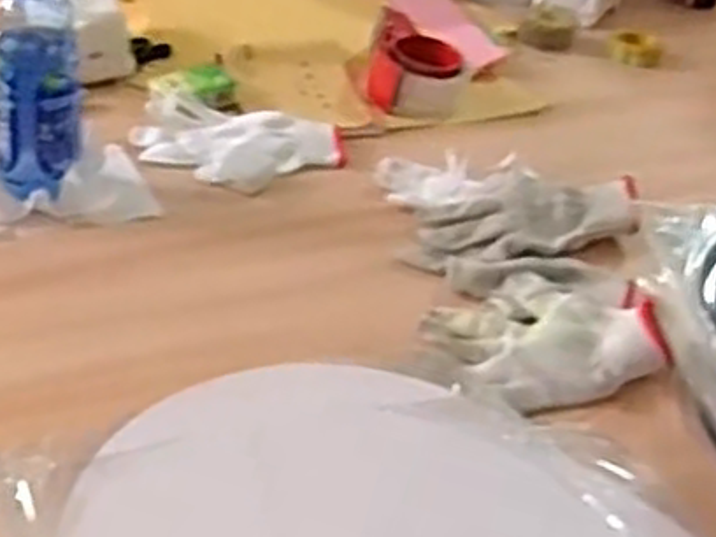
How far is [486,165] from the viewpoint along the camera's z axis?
41.88 inches

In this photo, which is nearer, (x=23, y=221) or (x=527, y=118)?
(x=23, y=221)

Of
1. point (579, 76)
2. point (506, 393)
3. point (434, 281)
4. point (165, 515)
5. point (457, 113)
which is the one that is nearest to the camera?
point (165, 515)

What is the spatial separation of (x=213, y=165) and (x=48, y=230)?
0.166m

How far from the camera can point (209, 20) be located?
1304mm

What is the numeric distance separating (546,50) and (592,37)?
62 millimetres

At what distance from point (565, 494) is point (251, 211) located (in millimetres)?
414

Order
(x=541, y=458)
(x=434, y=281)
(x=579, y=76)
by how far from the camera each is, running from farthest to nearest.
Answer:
(x=579, y=76)
(x=434, y=281)
(x=541, y=458)

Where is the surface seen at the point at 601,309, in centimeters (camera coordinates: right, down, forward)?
(17.8, 3.0, 83.8)

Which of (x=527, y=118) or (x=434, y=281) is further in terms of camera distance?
(x=527, y=118)

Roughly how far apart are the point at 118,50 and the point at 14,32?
0.832 feet

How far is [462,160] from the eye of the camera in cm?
104.4

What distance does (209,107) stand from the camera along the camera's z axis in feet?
3.584

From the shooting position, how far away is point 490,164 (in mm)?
1072

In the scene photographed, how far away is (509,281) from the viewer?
2.898 ft

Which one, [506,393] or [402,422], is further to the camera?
[506,393]

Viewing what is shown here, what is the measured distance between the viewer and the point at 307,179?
3.316 ft

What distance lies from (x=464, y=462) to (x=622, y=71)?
0.802 metres

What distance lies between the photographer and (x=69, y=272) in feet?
2.877

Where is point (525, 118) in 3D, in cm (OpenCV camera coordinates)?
(17.8, -16.1, 120.5)

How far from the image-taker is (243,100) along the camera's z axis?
111.0 cm

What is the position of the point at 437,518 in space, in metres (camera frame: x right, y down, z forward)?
(0.043, 0.135, 0.622)

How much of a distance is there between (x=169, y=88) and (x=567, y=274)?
43.6cm
